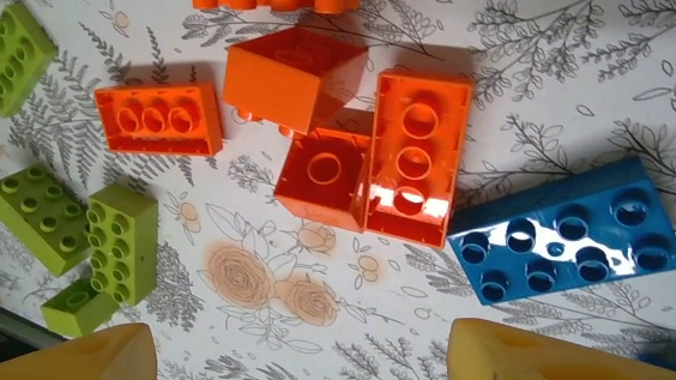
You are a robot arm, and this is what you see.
Q: If the orange bricks seen at (412,158) were slid straight toward the blue brick seen at (562,242), would it move left or right across the image?
A: Right
Q: Swiping the blue brick seen at (562,242) toward the gripper: left or right, from the camera's view?
A: Left
